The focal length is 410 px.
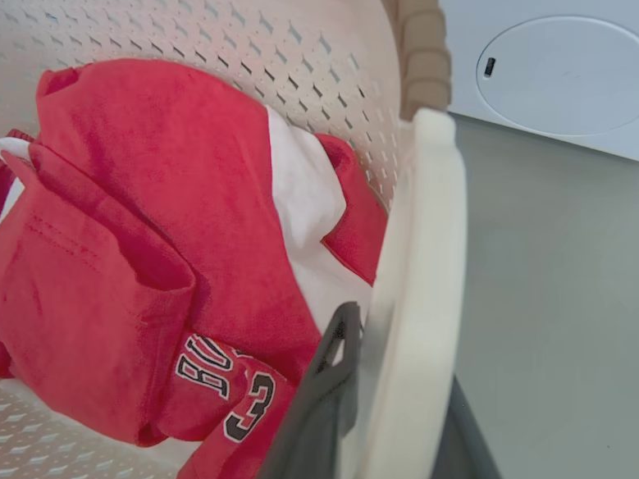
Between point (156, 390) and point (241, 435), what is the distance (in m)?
0.042

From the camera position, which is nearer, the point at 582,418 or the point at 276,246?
the point at 276,246

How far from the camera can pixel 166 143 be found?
18.7 centimetres

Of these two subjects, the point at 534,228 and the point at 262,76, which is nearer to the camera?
the point at 262,76

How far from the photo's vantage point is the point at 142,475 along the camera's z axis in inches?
7.93

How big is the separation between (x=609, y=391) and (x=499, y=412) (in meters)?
0.078

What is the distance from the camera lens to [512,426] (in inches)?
10.52

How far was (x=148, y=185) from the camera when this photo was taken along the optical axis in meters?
0.190

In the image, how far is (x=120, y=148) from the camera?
18.9 cm

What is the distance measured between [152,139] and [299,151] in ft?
0.214

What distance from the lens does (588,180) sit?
280 mm

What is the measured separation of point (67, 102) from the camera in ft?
0.622

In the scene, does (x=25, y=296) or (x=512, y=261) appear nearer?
(x=25, y=296)

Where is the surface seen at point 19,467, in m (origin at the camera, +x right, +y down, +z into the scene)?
(-0.136, 0.103, 0.192)

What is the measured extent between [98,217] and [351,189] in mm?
111

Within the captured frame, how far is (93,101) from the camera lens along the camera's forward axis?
18.9 centimetres

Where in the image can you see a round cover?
[568, 74]

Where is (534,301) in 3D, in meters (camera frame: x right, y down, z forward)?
(0.157, 0.046, 0.277)
